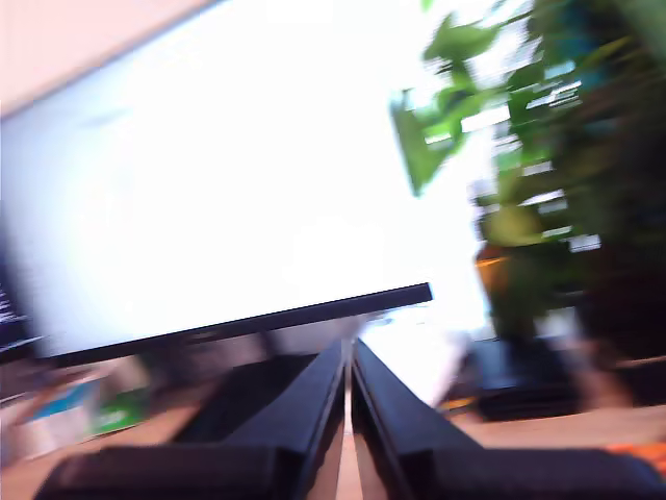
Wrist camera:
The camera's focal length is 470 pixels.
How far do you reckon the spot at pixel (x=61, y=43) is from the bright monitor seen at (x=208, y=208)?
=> I get 9.7 in.
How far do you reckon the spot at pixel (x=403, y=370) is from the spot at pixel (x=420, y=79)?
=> I get 10.9 in.
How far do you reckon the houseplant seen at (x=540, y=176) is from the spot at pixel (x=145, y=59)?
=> I get 15.7 in.
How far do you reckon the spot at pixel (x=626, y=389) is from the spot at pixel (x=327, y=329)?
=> I get 14.5 in.
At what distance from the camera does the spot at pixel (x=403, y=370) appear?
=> Approximately 18.3 in.
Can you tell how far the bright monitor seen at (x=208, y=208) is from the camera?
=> Looks like 19.5 in.
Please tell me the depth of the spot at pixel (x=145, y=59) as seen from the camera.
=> It's about 19.1 in away.
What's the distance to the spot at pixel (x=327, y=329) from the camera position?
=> Estimated at 26.0 in.
